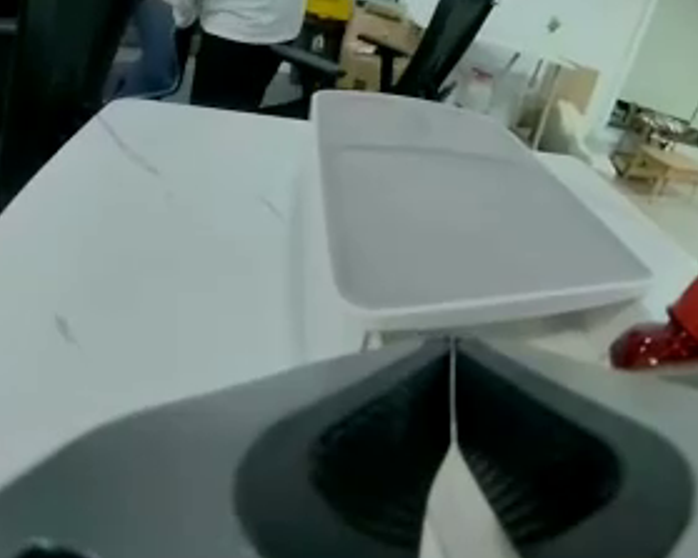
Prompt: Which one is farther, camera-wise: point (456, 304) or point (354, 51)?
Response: point (354, 51)

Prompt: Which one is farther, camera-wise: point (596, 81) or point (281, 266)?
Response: point (596, 81)

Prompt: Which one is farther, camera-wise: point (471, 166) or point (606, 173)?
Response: point (606, 173)

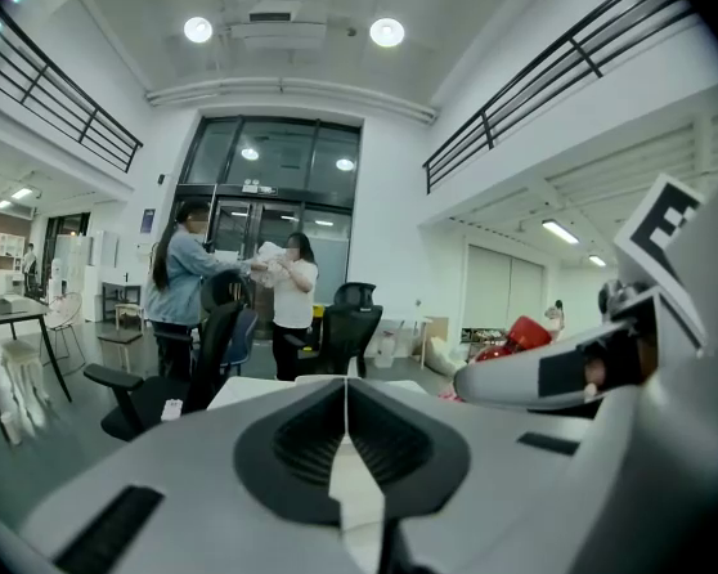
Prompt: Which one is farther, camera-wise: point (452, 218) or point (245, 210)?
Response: point (452, 218)

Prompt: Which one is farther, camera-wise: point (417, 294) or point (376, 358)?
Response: point (417, 294)

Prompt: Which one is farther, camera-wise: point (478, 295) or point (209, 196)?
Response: point (478, 295)

